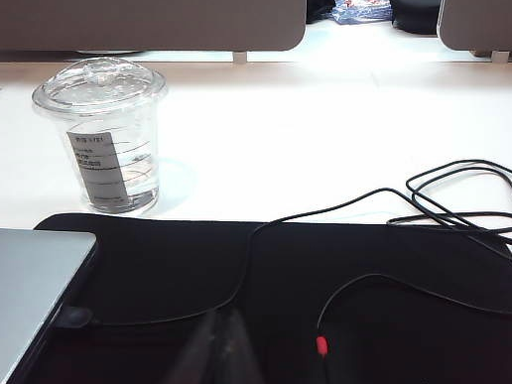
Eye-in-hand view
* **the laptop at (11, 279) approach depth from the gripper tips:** 13cm
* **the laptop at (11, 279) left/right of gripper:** Left
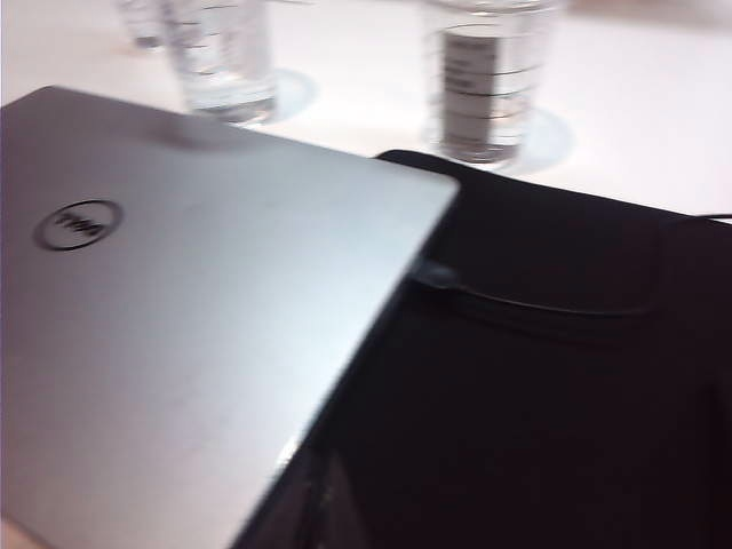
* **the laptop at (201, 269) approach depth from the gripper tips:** 14cm
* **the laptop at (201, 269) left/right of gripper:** Left
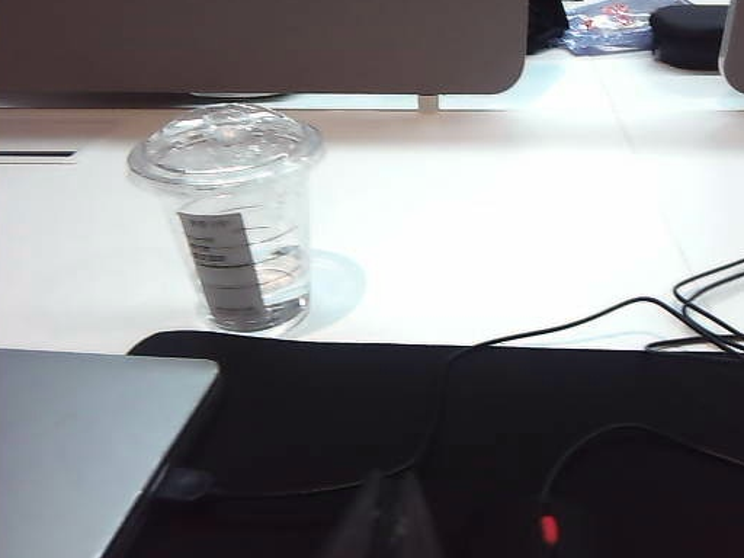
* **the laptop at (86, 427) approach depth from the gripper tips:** 13cm
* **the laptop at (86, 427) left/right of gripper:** Left
